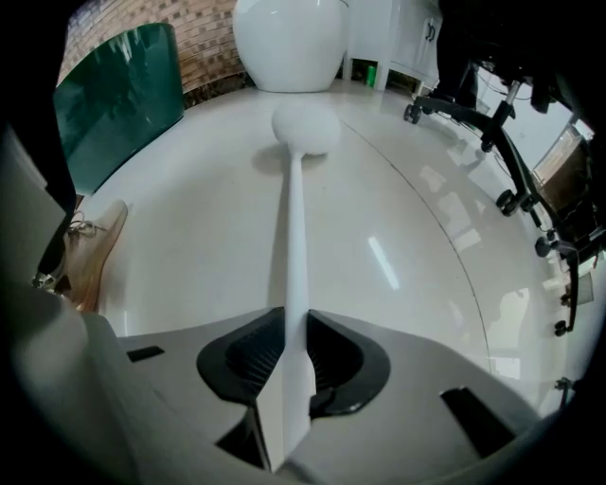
**In the actual world, the spot at pixel (235,195) is how far from the spot at pixel (232,276)?**
0.112 m

**i need the depth for the spot at pixel (234,265)**
0.139 m

**What's the depth of the spot at pixel (235,195) in this frame?**
0.184 m

